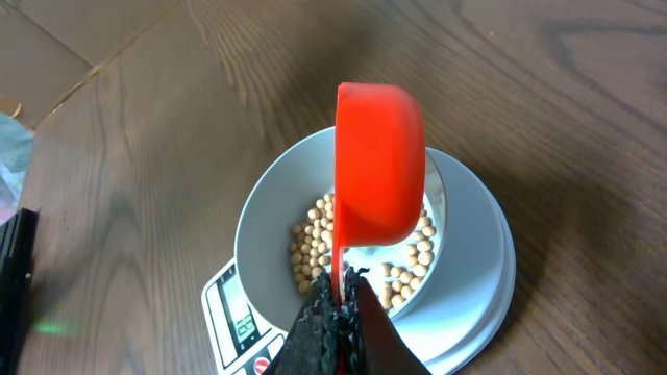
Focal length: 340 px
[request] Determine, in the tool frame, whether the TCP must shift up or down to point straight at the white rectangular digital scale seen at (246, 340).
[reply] down
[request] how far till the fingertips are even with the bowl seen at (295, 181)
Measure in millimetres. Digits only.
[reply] 130
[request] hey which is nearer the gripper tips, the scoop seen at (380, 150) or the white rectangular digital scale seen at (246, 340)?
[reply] scoop
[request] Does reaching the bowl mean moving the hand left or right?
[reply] left
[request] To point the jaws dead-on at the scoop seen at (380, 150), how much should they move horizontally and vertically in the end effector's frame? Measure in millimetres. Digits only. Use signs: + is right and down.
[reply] (16, -37)
